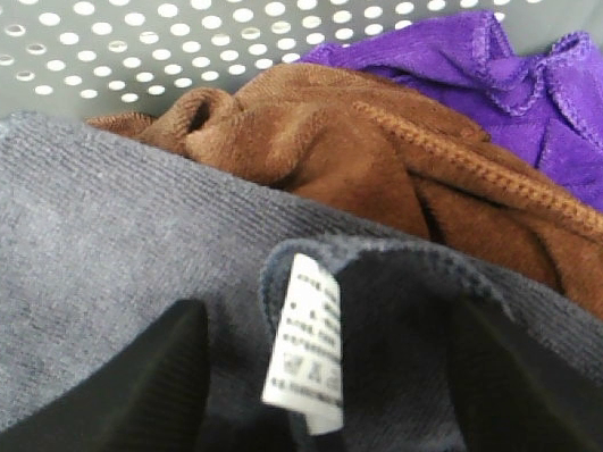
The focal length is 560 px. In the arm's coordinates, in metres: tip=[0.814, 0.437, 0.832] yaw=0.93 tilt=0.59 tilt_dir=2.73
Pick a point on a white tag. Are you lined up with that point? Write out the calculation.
White tag: at (303, 371)
Where the gripper would land: (325, 338)
Gap right in the image ≈ -0.001 m
Gap up in the image ≈ -0.005 m
Image right, in the arm's axes = (cos(yaw), sin(yaw)) = (cos(0.93), sin(0.93)) = (0.598, 0.802)
Image up, in the arm's axes = (-sin(yaw), cos(yaw)) = (-0.802, 0.598)
Move = gap right × image right + gap up × image up = -0.001 × (0.598, 0.802) + (-0.005) × (-0.802, 0.598) = (0.003, -0.004) m
Target = tip + move = (0.814, 0.437) + (0.003, -0.004) = (0.817, 0.433) m
Distance to move = √(0.003² + (-0.004)²) = 0.005 m
Lined up (within 0.02 m)? 0.005 < 0.02, so yes
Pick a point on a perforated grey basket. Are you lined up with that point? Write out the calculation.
Perforated grey basket: at (82, 28)
Where the gripper would land: (325, 338)
Gap right in the image ≈ -0.072 m
Gap up in the image ≈ 0.083 m
Image right, in the arm's axes = (cos(yaw), sin(yaw)) = (cos(0.93), sin(0.93)) = (0.598, 0.802)
Image up, in the arm's axes = (-sin(yaw), cos(yaw)) = (-0.802, 0.598)
Move = gap right × image right + gap up × image up = -0.072 × (0.598, 0.802) + 0.083 × (-0.802, 0.598) = (-0.110, -0.008) m
Target = tip + move = (0.814, 0.437) + (-0.110, -0.008) = (0.704, 0.429) m
Distance to move = √((-0.110)² + (-0.008)²) = 0.110 m
Lined up (within 0.02 m)? 0.110 ≥ 0.02, so no
